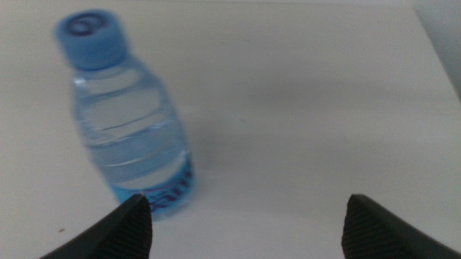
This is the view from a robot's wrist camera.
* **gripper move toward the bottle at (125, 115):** Left 0.063 metres, up 0.017 metres and forward 0.067 metres.
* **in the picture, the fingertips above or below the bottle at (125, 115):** Below.
